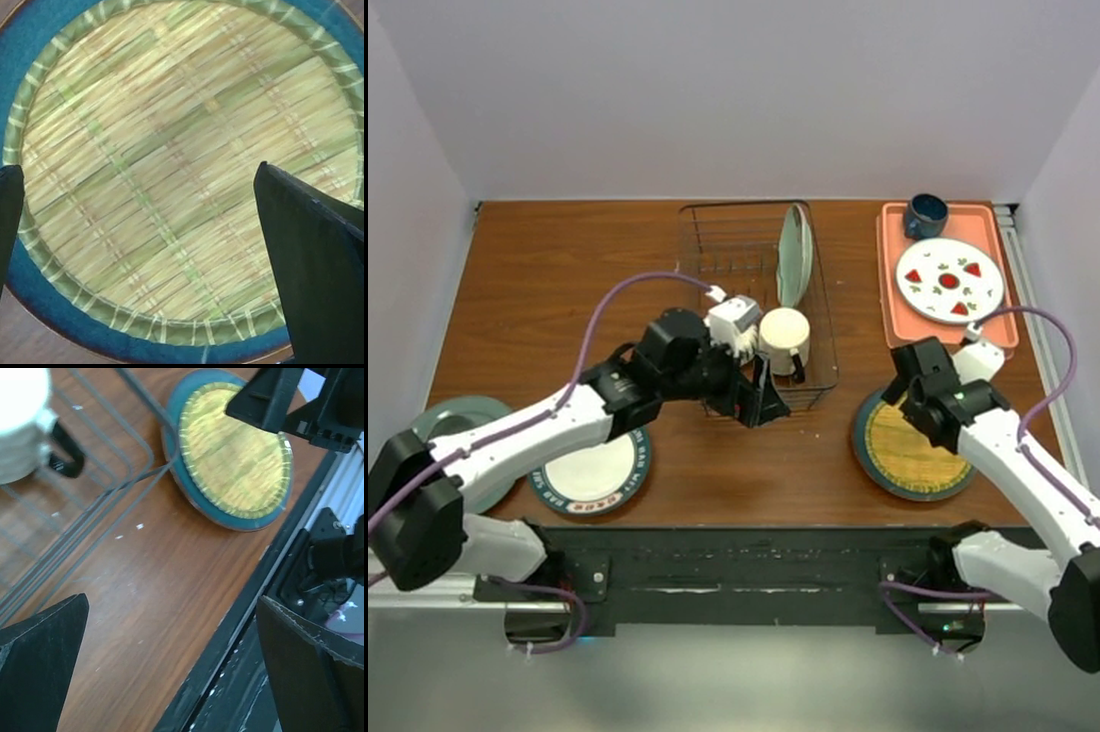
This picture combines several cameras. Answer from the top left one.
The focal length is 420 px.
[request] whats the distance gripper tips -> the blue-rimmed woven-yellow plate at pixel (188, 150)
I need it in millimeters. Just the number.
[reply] 63
